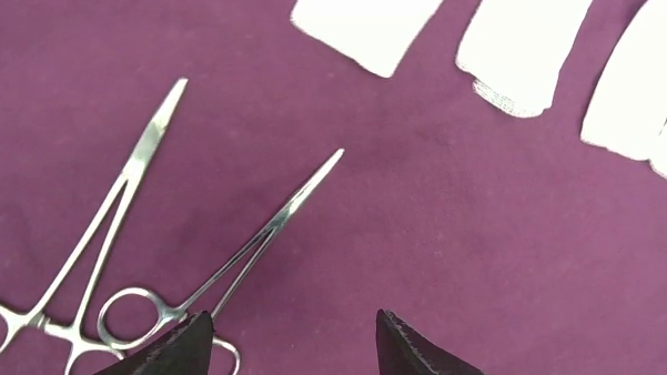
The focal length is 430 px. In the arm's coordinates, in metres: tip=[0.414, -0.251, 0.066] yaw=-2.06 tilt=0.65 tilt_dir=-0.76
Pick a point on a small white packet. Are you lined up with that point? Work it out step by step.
Small white packet: pixel (370, 17)
Going straight down, the gripper lands at: (277, 277)
Offset right in the image ≈ 0.038 m
Offset up in the image ≈ 0.109 m
Image right, in the arm's axes = (cos(yaw), sin(yaw)) = (cos(-2.06), sin(-2.06)) = (-0.470, -0.883)
Image up, in the arm's axes = (-sin(yaw), cos(yaw)) = (0.883, -0.470)
Move = offset right × image right + offset up × image up = 0.038 × (-0.470, -0.883) + 0.109 × (0.883, -0.470) = (0.078, -0.085) m
New position = tip + move = (0.414, -0.251) + (0.078, -0.085) = (0.492, -0.336) m
Length of the move = √(0.078² + (-0.085)²) = 0.115 m
Lined up (within 0.02 m)? 0.115 ≥ 0.02, so no
